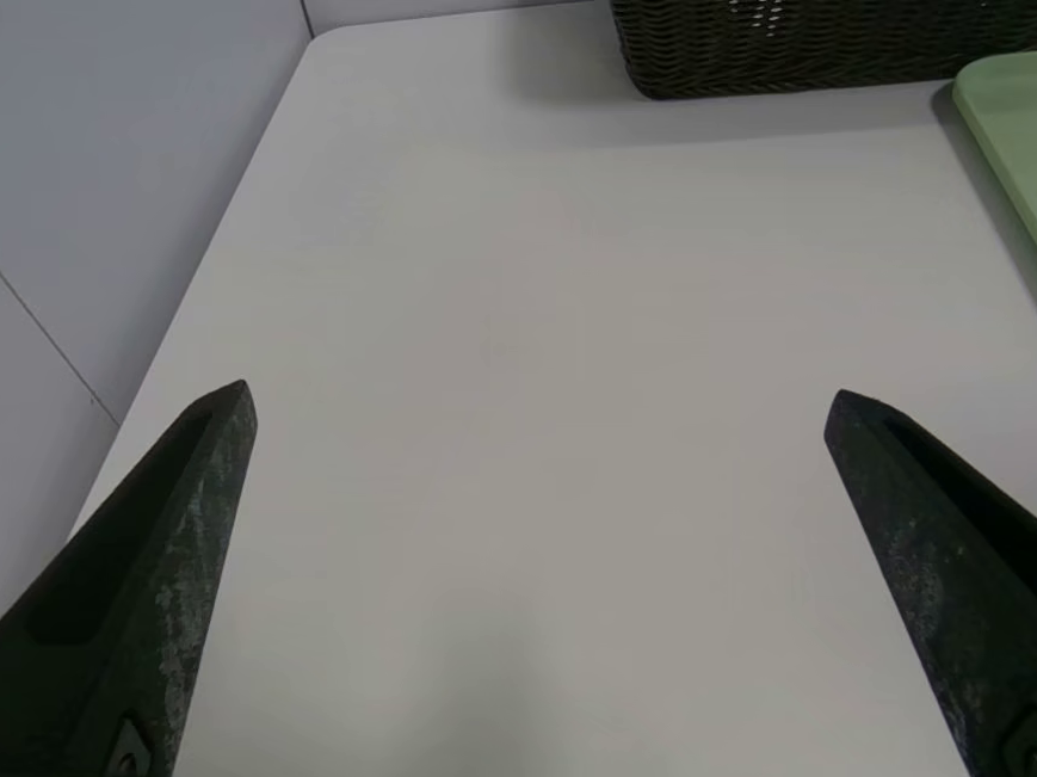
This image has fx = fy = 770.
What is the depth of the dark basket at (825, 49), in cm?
43.3
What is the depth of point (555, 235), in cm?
40.5
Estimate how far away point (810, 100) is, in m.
0.454
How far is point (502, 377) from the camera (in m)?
0.345
